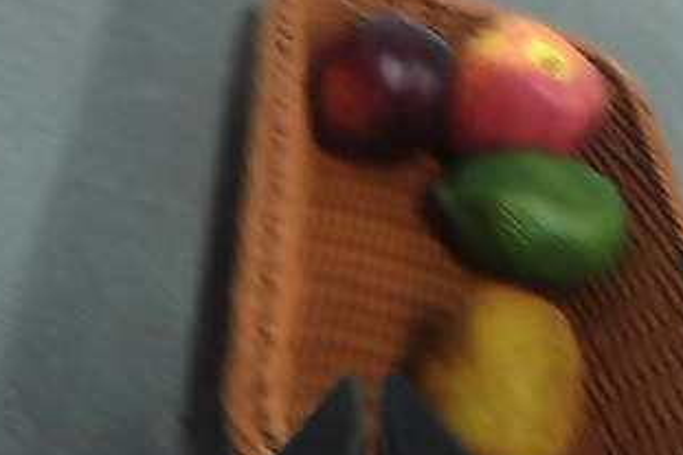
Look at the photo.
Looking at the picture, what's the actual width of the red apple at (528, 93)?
6.7 centimetres
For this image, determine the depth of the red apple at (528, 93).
Depth: 42.2 centimetres.
